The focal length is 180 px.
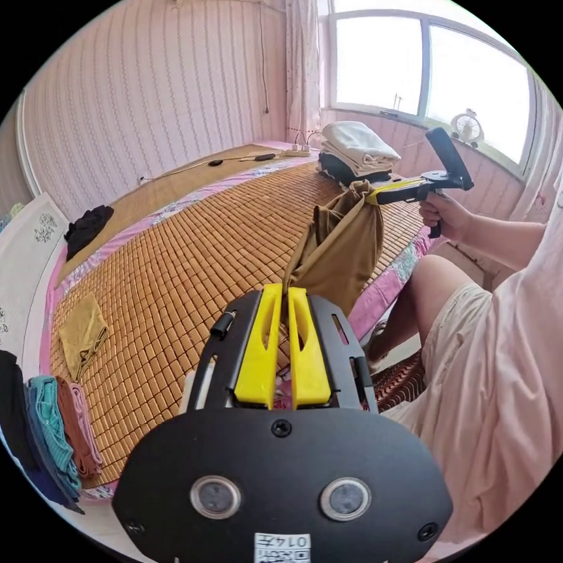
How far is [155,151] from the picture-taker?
115.1cm

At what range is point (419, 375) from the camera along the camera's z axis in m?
0.28

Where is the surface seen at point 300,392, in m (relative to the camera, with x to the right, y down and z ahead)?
(0.007, 0.041, 0.060)

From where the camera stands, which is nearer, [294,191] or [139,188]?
[294,191]

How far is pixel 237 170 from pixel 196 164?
614 millimetres

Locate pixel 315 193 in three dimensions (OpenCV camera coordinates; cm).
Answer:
(14.3, -37.8, 72.8)

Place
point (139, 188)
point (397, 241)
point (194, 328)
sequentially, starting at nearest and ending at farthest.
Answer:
point (194, 328), point (397, 241), point (139, 188)

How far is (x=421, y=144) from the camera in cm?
91.2

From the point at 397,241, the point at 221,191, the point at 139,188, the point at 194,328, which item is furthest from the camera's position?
the point at 139,188

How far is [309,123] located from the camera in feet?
4.93

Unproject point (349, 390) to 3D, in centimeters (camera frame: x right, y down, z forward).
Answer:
(2.6, 4.1, 5.9)

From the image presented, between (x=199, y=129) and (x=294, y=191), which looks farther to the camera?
(x=199, y=129)

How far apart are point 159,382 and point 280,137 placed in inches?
94.70

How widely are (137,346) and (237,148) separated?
1831mm

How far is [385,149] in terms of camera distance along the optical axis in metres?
0.58

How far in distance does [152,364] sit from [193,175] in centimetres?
122.3

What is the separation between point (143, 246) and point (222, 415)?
2.584 ft

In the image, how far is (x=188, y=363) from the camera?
0.33 meters

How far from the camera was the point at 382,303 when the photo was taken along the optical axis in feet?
1.33

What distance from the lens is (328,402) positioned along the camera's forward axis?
0.06m

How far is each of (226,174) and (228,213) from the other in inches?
20.21

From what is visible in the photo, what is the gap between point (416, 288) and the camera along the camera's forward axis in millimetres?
412
